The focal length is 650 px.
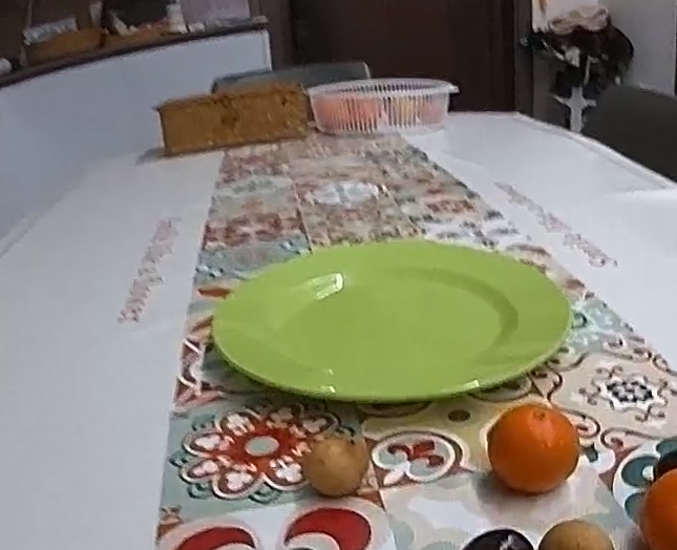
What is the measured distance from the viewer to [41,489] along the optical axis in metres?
0.289

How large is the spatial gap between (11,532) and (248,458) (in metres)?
0.123

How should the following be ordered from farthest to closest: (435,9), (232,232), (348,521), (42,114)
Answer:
1. (435,9)
2. (42,114)
3. (232,232)
4. (348,521)

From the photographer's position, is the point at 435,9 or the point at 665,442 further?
the point at 435,9

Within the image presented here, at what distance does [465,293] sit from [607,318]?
3.88 inches

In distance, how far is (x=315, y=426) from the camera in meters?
0.318

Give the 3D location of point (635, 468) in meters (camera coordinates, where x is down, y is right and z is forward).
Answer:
(0.083, 0.138, 0.266)

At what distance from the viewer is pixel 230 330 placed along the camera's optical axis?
387 millimetres

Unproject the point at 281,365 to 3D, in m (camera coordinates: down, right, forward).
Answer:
(0.049, -0.031, 0.349)

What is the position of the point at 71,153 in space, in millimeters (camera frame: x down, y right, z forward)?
(-441, -855, 1978)

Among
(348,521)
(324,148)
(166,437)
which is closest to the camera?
(348,521)

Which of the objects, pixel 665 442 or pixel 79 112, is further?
pixel 79 112

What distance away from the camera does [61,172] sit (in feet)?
6.531

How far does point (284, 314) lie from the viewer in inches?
16.64

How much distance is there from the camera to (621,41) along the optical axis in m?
2.077

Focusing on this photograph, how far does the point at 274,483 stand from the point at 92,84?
195.2 centimetres

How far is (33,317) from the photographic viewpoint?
0.510 meters

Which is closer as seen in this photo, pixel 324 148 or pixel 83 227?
pixel 83 227

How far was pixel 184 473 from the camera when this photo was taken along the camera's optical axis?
0.291 metres

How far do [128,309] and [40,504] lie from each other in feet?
0.750

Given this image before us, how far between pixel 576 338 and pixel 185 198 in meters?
0.555

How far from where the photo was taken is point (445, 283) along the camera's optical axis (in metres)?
0.454

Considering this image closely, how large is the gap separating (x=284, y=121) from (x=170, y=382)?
81.3 cm
